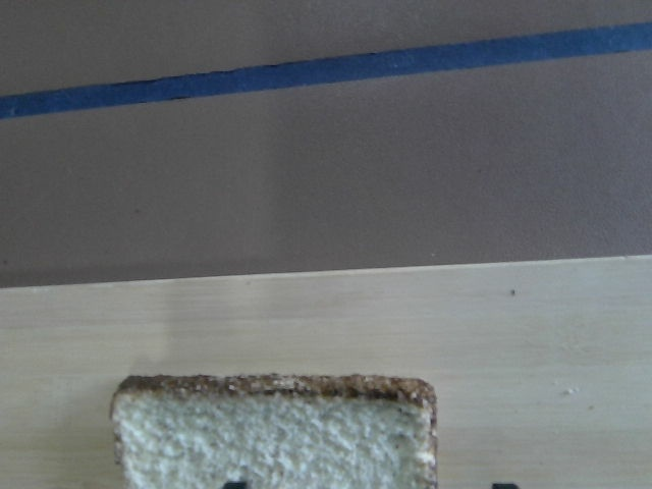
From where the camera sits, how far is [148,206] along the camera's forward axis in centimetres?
19.3

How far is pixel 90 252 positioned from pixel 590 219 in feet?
0.641

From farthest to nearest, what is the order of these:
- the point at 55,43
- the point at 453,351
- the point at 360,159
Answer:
1. the point at 55,43
2. the point at 360,159
3. the point at 453,351

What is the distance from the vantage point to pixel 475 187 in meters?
0.177

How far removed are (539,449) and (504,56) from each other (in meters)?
0.141

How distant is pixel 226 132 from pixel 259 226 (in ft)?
0.134

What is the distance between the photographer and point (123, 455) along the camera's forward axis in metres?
0.165

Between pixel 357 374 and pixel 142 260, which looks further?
pixel 142 260

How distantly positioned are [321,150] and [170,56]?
7.6 centimetres

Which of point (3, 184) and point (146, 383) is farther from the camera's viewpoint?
point (3, 184)

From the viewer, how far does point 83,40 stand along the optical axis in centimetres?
20.3

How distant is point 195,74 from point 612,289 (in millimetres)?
177

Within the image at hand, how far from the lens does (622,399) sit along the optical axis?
0.154m

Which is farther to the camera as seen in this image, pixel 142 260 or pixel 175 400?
pixel 142 260

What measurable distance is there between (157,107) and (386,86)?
95 millimetres

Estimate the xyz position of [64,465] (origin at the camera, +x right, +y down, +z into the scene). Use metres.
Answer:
(-0.099, 0.084, 0.178)

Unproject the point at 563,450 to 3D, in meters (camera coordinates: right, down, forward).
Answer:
(0.078, 0.069, 0.155)

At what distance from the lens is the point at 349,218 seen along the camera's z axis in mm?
182

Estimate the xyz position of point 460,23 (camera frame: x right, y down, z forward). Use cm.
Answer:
(5.2, -8.5, 18.2)

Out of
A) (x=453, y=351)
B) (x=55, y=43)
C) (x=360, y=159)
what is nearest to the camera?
(x=453, y=351)

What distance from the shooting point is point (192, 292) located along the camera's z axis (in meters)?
0.178

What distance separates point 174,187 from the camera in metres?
0.192

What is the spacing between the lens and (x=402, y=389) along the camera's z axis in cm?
15.6
